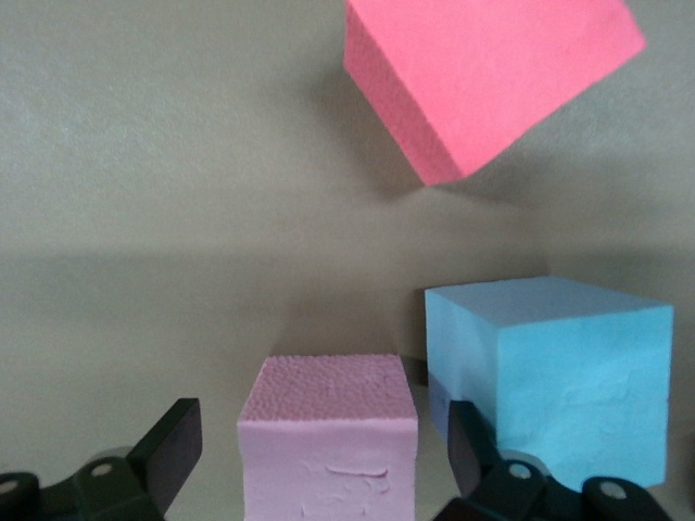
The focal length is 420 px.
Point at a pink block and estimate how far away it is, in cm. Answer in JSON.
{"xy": [327, 426], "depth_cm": 13.1}
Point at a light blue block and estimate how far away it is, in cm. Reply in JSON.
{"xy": [560, 360], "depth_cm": 12.6}
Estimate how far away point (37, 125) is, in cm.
17.1
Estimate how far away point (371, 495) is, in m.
0.135
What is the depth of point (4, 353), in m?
0.186
